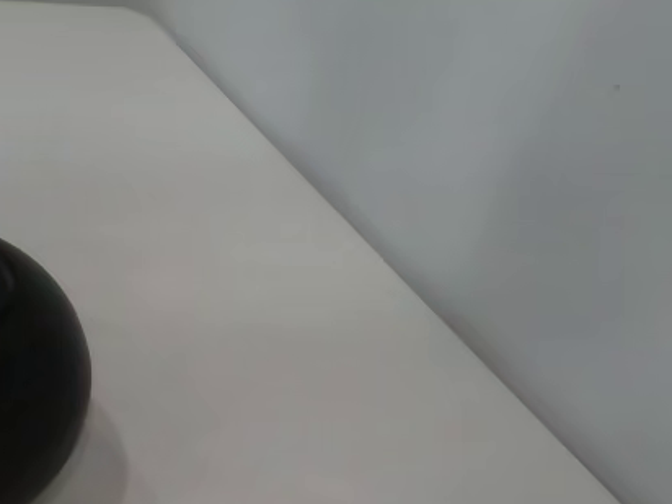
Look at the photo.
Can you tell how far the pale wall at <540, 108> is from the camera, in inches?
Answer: 18.7 inches.
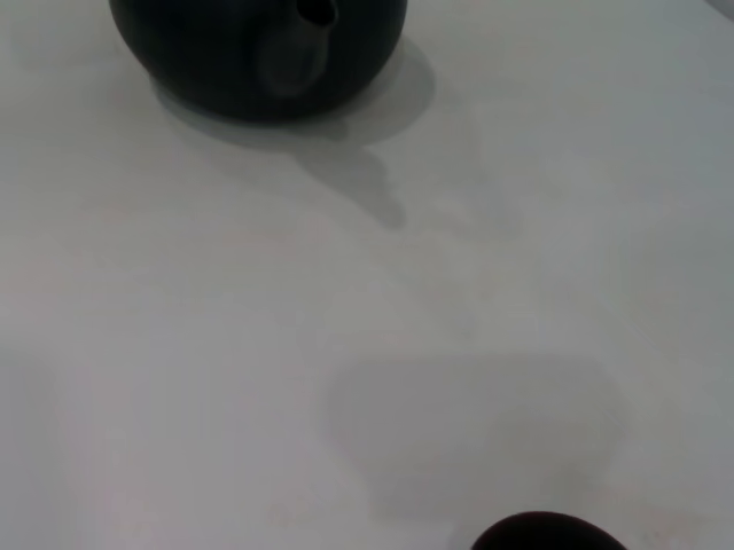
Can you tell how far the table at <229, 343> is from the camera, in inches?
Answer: 9.4 inches.
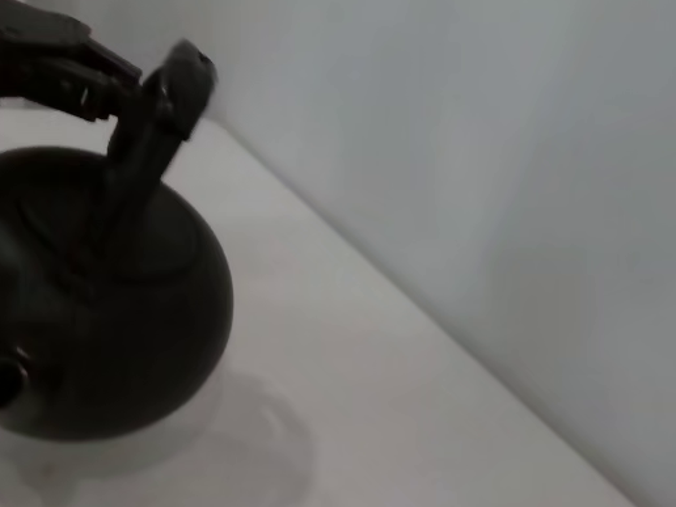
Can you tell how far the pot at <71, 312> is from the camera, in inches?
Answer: 11.1 inches.
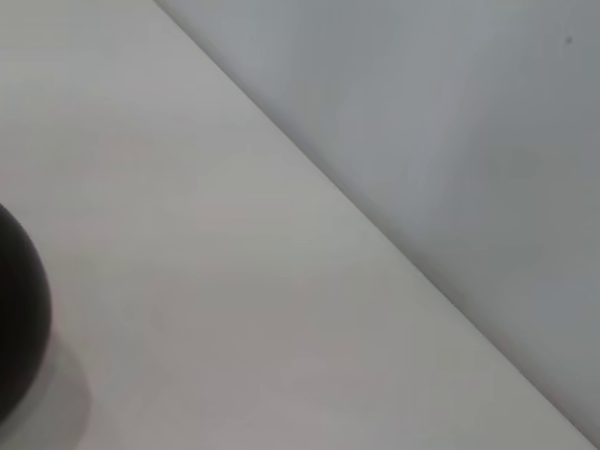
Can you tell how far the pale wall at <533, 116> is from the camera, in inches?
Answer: 17.8 inches.
